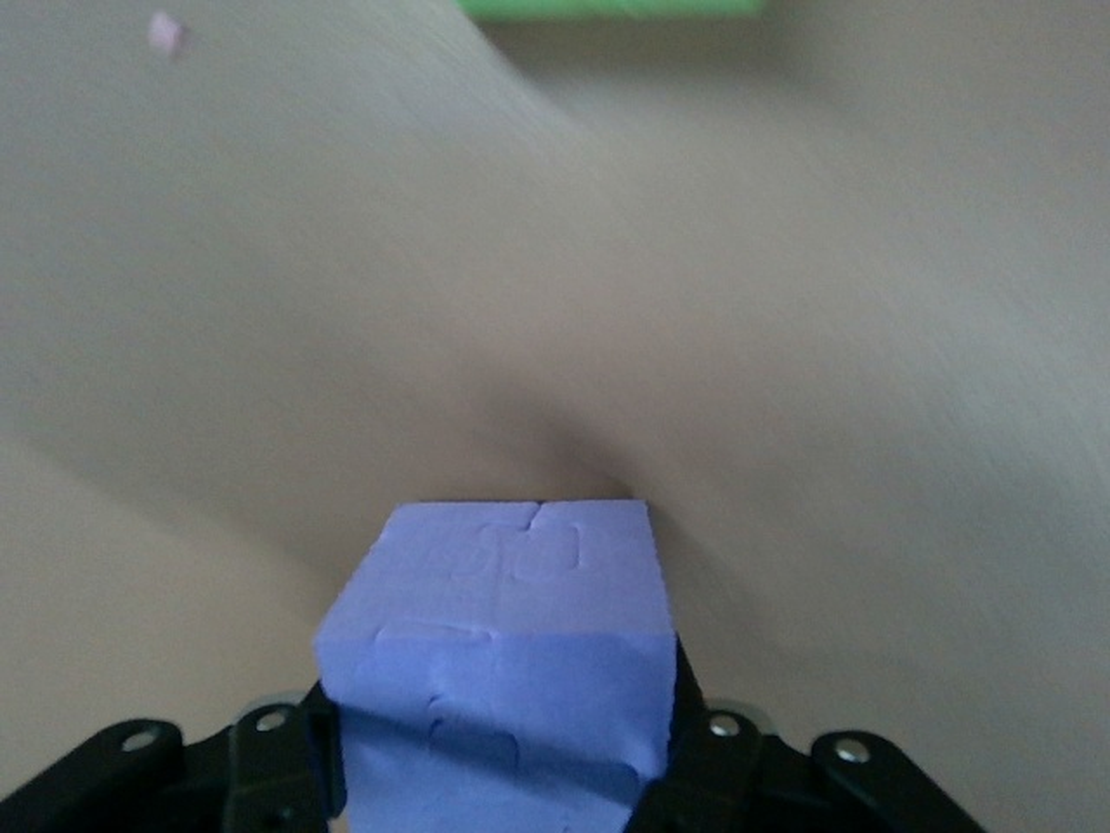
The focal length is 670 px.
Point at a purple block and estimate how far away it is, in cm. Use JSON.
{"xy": [495, 649], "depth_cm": 10.9}
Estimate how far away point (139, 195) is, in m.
0.17
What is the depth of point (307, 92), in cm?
15.5
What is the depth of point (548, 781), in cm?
11.4
